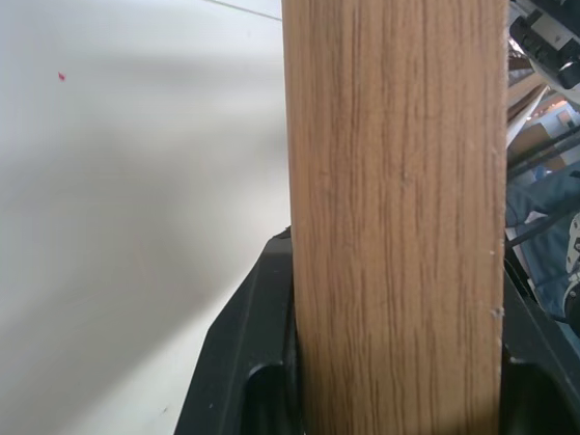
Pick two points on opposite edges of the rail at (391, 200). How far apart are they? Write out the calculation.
Real span ≈ 3.2 cm
Edge pixels: (291, 200), (503, 200)
Apparent span = 503 - 291 = 212 px
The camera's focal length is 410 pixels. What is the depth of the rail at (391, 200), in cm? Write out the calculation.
Depth = focal length * real span / apparent span = 410 * 3.2 / 212 = 6.2 cm
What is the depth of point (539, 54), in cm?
17.7
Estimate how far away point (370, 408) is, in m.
0.06
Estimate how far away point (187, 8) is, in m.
0.32
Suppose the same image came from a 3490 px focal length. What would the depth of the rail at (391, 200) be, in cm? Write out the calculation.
Depth = focal length * real span / apparent span = 3490 * 3.2 / 212 = 52.7 cm
